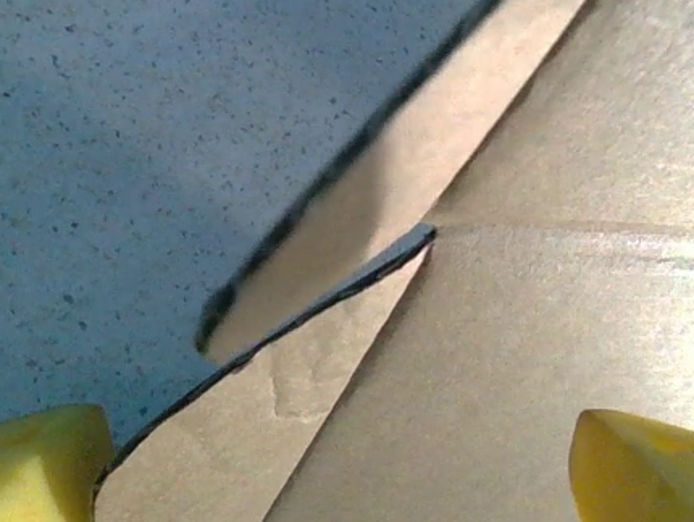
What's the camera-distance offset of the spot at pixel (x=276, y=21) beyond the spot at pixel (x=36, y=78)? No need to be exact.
~7 cm
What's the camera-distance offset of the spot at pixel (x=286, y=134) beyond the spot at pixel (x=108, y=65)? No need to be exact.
~4 cm
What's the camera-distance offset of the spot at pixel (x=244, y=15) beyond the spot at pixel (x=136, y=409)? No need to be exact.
~7 cm
